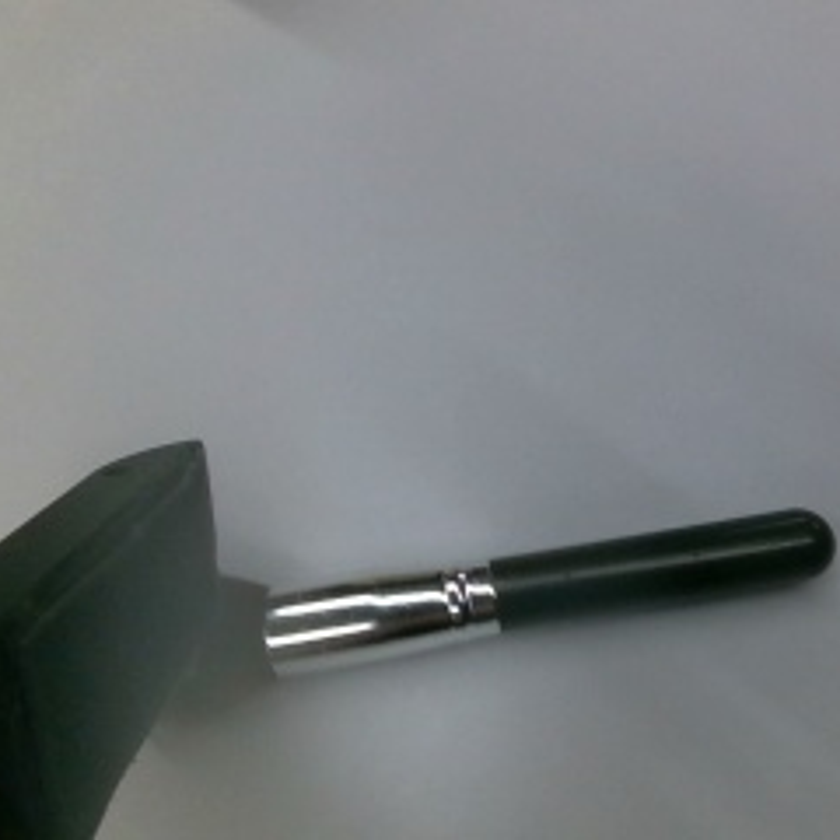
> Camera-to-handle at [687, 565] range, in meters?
0.171 m
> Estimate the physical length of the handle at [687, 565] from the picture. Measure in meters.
0.076 m
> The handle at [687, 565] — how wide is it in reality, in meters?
0.016 m
